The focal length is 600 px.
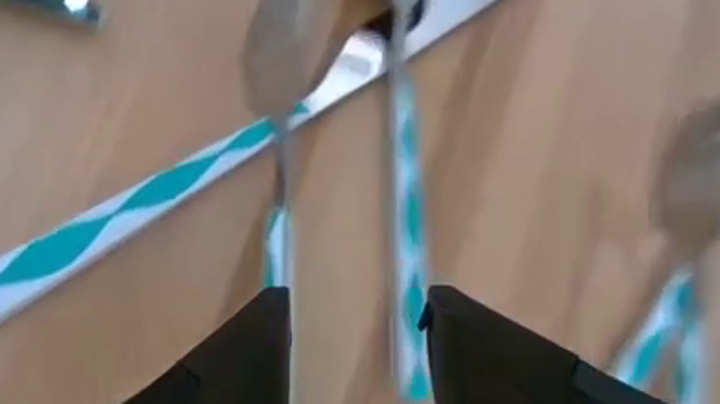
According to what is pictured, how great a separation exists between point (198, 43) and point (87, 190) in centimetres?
5.5

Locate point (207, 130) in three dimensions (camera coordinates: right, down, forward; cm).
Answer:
(-4.5, -2.1, 17.4)

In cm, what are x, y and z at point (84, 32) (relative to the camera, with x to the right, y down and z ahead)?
(-7.8, -4.8, 16.2)

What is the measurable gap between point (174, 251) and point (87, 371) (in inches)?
1.55

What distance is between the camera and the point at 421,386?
19.1 cm

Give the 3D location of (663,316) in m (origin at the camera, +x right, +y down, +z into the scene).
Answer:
(0.113, 0.043, 0.236)

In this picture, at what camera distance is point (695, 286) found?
248 millimetres

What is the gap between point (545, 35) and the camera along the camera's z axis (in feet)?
0.763

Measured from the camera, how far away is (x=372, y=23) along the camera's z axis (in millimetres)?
200

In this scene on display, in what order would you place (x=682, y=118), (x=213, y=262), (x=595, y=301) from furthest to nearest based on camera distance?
(x=682, y=118) > (x=595, y=301) > (x=213, y=262)

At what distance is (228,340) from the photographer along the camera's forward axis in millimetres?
78

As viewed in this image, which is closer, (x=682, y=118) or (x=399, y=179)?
(x=399, y=179)

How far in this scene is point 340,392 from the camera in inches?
7.13

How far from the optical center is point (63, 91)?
158 millimetres

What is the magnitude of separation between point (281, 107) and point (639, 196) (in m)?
0.147

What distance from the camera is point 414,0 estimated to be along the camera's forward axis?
0.680 ft

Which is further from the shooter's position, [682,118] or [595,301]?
[682,118]

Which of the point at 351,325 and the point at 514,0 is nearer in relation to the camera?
the point at 351,325

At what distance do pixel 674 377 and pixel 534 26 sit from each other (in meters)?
0.143

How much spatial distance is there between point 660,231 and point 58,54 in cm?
22.4

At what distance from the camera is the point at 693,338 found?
0.802ft

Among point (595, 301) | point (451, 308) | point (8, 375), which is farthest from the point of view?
point (595, 301)

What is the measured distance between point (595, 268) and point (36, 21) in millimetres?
203
